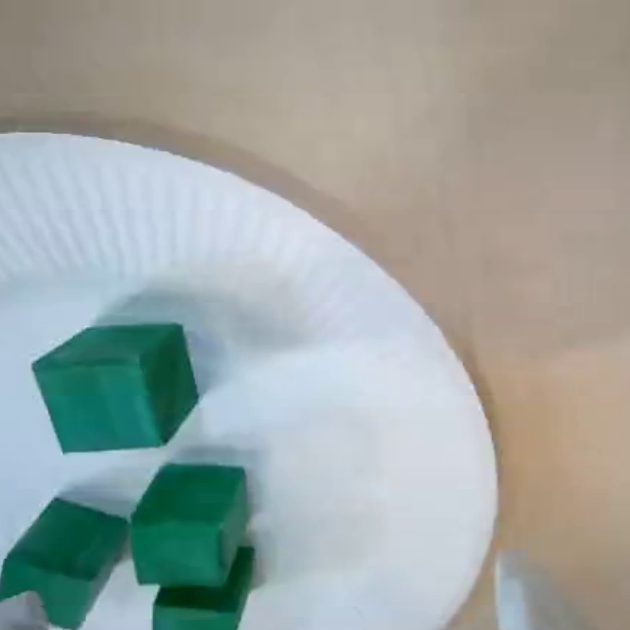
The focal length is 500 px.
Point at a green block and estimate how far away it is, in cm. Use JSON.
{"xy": [118, 389], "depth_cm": 10.3}
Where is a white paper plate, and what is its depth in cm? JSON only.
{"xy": [345, 403], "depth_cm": 12.9}
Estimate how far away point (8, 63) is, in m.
0.102
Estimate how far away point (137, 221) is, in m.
0.108
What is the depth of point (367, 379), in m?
0.125
